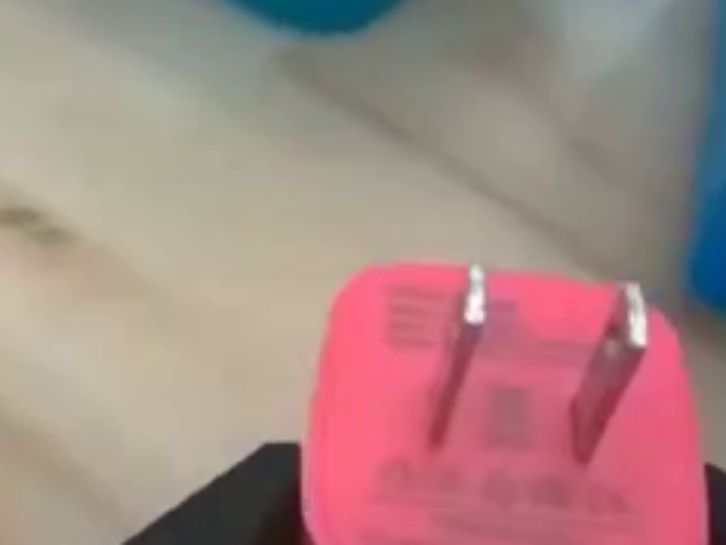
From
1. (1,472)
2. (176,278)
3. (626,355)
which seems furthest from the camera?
(176,278)

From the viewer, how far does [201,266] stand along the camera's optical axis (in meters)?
0.142

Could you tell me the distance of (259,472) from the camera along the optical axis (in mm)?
95

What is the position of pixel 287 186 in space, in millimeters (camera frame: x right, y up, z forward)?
(-12, 13, 155)

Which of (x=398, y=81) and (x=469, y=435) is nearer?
(x=469, y=435)

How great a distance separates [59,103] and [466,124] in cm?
6.7

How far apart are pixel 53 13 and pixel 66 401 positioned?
0.247 feet

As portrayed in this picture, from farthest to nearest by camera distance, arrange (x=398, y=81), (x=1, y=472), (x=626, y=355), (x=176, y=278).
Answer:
(x=398, y=81), (x=176, y=278), (x=1, y=472), (x=626, y=355)

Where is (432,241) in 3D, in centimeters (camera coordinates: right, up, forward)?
(1.1, 0.5, 15.5)

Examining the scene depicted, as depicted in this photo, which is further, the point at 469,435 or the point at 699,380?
the point at 699,380

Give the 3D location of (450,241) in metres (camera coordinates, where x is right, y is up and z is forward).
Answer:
(0.014, 0.005, 0.156)

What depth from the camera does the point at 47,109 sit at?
0.506 feet

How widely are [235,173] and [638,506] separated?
0.299 ft

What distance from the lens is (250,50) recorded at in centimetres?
17.3

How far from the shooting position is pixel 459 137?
171 millimetres

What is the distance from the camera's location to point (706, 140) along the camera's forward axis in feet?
0.597

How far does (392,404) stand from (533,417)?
1.2 cm

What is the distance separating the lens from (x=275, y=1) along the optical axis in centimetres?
17.4

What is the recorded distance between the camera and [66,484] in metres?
0.117

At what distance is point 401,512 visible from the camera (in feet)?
0.265

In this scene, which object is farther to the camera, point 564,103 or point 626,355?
point 564,103

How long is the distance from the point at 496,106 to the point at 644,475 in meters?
0.107

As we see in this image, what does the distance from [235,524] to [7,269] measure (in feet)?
0.219
